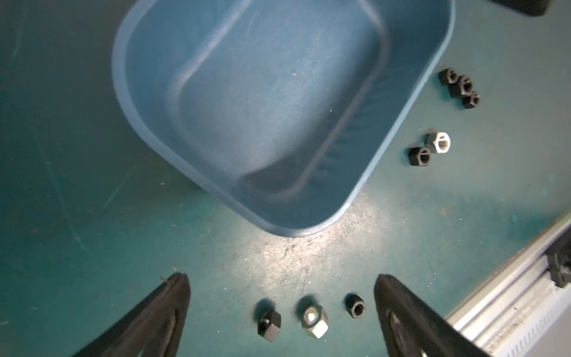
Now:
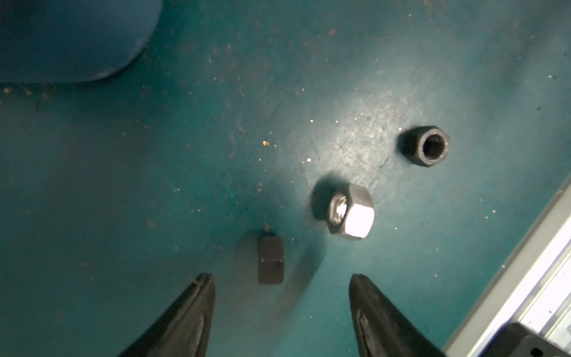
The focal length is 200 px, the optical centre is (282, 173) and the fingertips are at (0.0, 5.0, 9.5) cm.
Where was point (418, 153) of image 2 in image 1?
[352, 309]
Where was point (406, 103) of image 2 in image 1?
[361, 273]
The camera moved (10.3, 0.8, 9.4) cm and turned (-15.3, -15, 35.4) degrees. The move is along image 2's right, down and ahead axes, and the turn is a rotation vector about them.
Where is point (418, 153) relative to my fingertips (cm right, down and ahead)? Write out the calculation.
Same point in image 1: (352, 309)
Lens distortion: small, but non-square pixels can throw off triangulation
Estimated depth: about 10.1 cm
Right of the camera = (x - centre x) * depth / focal length = (418 - 282) * 10.1 / 200 = 6.9 cm
Down from the camera = (y - centre y) * depth / focal length = (153 - 173) * 10.1 / 200 = -1.0 cm
From the fingertips = (right, down, depth) - fingertips = (6.9, -1.0, 10.1) - (0.0, 5.0, 9.5) = (6.9, -6.0, 0.6) cm
Between the fingers? no
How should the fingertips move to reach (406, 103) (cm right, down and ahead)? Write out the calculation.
Same point in image 1: (361, 273)
Lens distortion: small, but non-square pixels can throw off triangulation
Estimated depth: about 10.5 cm
Right of the camera: about 6.5 cm
Down from the camera: about -3.4 cm
From the fingertips = (right, down, depth) - fingertips = (6.5, -3.4, 10.5) - (0.0, 5.0, 9.5) = (6.5, -8.4, 1.0) cm
Between the fingers? no
